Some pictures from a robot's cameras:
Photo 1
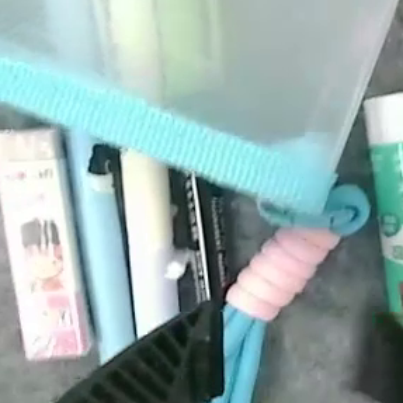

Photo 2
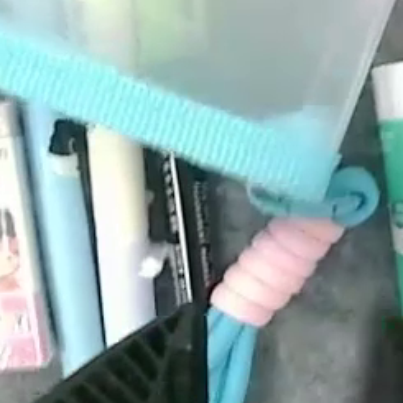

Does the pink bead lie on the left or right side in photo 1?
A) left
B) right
B
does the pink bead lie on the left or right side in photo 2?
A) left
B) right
B
